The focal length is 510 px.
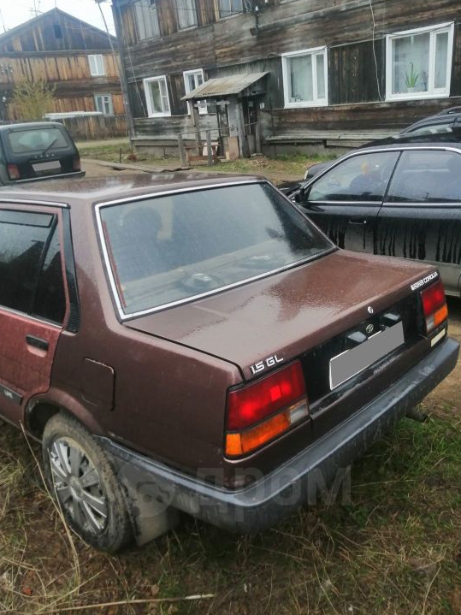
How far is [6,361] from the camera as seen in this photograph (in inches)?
108

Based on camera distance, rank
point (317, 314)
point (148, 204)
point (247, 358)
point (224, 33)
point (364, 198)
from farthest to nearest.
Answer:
point (224, 33)
point (364, 198)
point (148, 204)
point (317, 314)
point (247, 358)

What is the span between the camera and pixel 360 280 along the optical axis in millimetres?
2556

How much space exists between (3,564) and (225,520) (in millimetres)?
1312

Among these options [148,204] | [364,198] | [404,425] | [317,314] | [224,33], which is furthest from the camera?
[224,33]

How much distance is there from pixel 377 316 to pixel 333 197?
3.14m

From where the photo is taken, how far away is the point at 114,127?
109ft

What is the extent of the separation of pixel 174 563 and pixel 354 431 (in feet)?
3.41

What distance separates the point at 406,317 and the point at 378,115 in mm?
12051

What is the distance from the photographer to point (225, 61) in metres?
16.9

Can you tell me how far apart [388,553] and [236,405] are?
1.13 m

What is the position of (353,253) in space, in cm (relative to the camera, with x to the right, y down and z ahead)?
(74, -32, 306)

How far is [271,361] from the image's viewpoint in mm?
1850

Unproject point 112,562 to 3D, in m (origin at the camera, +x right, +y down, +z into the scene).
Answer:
(-0.55, 1.18, 2.41)

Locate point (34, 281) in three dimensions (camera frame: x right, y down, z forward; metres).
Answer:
(-0.99, -0.13, 2.59)

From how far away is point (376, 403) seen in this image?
2.33 metres

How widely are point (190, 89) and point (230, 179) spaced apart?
17.4 meters

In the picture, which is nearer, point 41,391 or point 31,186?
point 41,391

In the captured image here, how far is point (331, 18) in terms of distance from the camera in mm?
13363

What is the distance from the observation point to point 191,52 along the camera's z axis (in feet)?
59.4

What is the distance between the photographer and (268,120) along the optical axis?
16.3m

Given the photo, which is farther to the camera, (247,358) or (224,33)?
(224,33)

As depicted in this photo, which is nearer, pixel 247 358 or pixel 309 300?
pixel 247 358
